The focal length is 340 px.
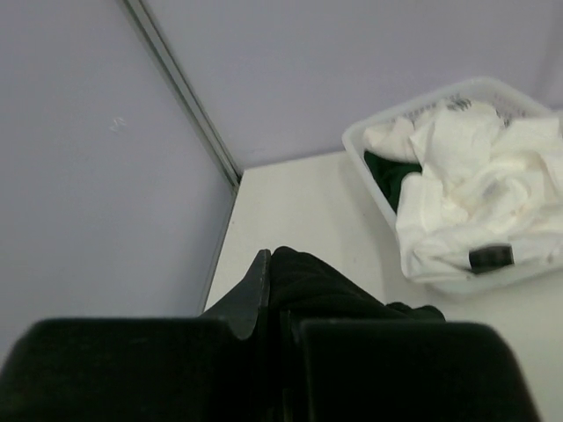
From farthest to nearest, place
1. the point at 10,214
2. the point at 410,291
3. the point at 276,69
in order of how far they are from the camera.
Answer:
the point at 276,69 → the point at 410,291 → the point at 10,214

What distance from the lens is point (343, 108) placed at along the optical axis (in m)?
0.649

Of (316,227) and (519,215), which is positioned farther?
(316,227)

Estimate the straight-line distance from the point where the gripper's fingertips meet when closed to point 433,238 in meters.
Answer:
0.258

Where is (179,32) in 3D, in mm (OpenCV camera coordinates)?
(-176, -308, 576)

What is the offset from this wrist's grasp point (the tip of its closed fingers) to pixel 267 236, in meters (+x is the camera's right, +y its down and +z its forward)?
(-0.025, 0.020, 0.475)

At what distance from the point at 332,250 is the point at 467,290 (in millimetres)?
237

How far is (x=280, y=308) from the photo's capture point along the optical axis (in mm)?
83

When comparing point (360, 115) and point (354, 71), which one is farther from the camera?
point (360, 115)

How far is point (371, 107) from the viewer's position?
2.101ft

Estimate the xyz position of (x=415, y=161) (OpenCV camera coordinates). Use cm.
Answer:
(18.6, -7.4, 47.8)

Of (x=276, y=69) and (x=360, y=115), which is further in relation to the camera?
(x=360, y=115)

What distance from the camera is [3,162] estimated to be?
1.107ft

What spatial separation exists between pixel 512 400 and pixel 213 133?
0.728 metres

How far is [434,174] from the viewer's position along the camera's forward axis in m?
0.446

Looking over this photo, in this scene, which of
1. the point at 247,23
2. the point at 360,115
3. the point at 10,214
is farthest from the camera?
the point at 360,115

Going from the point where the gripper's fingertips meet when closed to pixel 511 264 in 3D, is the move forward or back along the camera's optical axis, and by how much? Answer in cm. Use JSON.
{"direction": "forward", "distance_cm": 16.1}

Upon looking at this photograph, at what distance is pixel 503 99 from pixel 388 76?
0.183 m

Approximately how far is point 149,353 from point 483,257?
0.358m

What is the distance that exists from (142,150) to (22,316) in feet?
0.934

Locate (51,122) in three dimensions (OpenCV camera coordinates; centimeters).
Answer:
(-26.6, -10.5, 39.0)

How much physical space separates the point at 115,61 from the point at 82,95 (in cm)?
9.5

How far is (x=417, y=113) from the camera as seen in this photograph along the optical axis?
0.572 m

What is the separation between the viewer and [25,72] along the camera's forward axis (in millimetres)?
369

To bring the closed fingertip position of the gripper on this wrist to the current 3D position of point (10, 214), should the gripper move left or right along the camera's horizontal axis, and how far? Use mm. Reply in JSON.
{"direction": "left", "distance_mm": 270}

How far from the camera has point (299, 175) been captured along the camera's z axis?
2.328ft

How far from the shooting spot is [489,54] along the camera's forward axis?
1.788 feet
